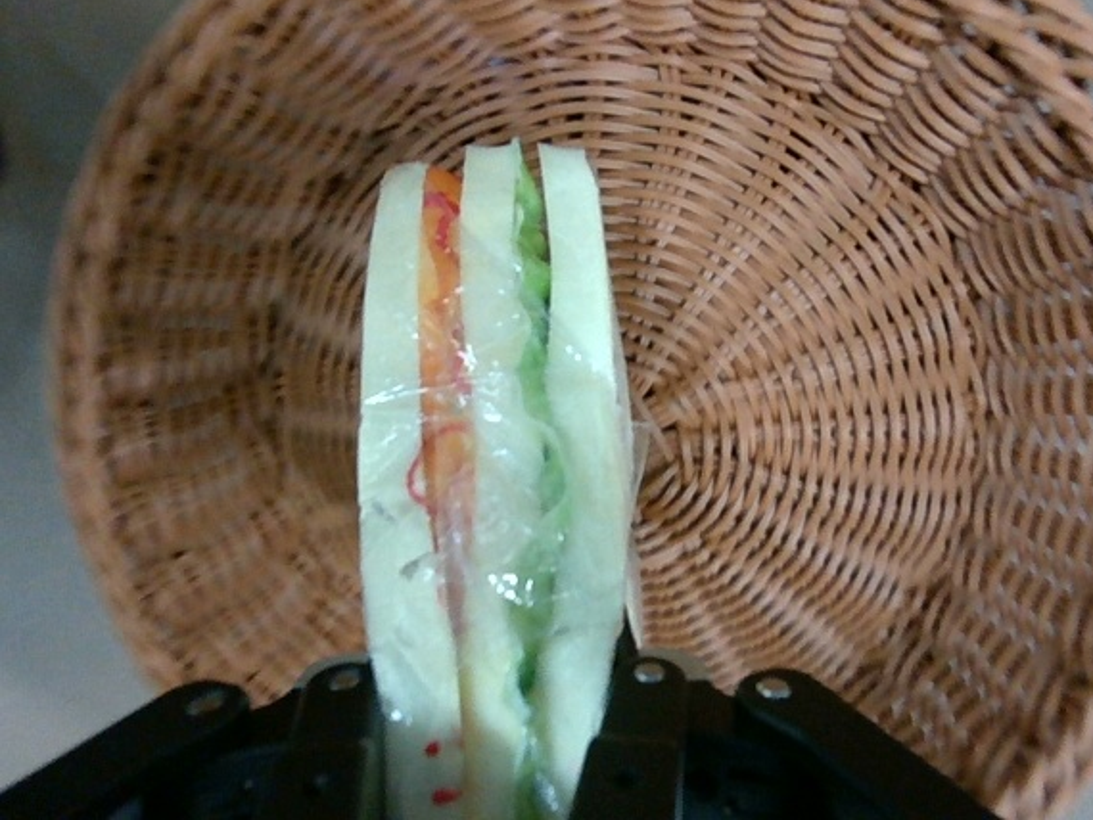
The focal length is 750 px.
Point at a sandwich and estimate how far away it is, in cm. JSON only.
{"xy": [488, 476], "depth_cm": 12.0}
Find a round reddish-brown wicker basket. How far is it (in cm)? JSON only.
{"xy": [923, 380], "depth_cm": 21.0}
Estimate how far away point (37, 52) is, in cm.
23.3
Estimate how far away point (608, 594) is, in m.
0.12
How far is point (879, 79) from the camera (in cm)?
18.2
